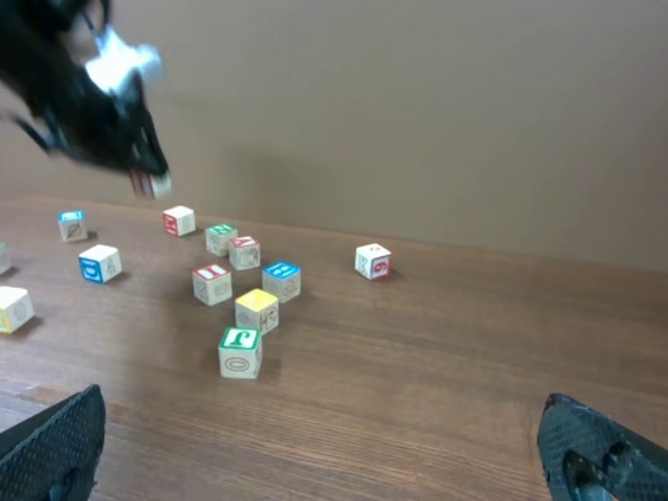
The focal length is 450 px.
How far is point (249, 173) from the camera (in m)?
0.65
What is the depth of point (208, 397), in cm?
34.7
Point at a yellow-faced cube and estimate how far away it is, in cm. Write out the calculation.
Position in the image: (258, 304)
Endpoints: (235, 312), (277, 312)
Apparent span = 277 - 235 = 42 px
True span ≈ 3.8 cm
Depth = focal length × true span / apparent span = 450 × 3.8 / 42 = 40.7 cm
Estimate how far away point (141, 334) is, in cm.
41.3
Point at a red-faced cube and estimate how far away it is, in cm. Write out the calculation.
Position in the image: (372, 255)
Endpoints: (355, 261), (390, 261)
Apparent span = 390 - 355 = 35 px
True span ≈ 4.0 cm
Depth = focal length × true span / apparent span = 450 × 4.0 / 35 = 51.4 cm
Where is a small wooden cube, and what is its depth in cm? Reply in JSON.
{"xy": [3, 306], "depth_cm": 40.0}
